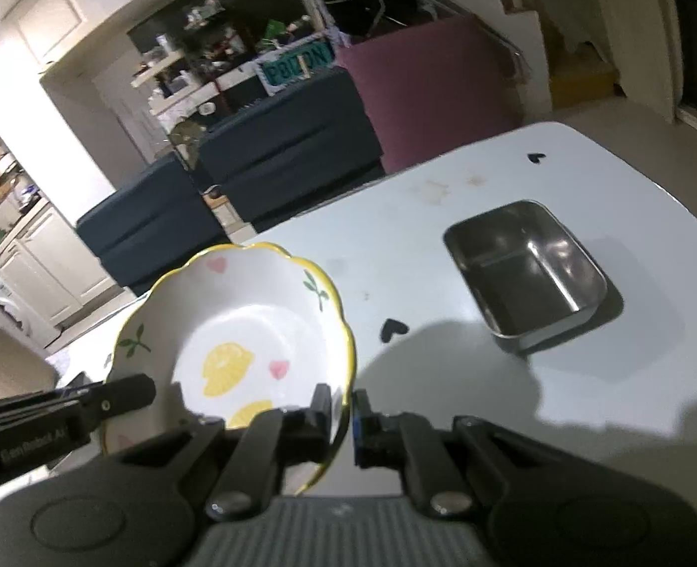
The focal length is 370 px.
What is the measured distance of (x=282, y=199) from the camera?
0.865 metres

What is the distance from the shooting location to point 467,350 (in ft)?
0.936

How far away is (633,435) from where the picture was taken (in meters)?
0.184

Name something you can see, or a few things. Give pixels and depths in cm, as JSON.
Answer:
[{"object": "rectangular steel tray", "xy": [527, 276], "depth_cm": 30.9}]

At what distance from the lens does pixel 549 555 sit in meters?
0.036

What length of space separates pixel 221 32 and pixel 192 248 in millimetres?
1376

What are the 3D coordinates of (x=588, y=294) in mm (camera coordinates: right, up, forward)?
(187, -5, 243)

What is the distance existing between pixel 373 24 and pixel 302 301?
176.6 cm

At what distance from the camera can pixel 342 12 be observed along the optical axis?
4.511 ft

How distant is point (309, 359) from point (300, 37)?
1.857 m

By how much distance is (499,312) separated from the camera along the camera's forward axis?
0.295 m

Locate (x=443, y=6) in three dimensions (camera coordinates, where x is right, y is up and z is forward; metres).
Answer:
(0.473, 1.393, 1.416)

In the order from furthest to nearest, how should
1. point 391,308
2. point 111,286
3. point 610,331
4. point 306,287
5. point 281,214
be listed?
point 111,286 > point 281,214 > point 391,308 > point 610,331 > point 306,287

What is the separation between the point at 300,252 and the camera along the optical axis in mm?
457

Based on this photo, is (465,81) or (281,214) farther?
(465,81)

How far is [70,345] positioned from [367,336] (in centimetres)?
60.3

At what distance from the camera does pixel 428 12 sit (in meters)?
1.431

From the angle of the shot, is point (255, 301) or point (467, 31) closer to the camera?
point (255, 301)
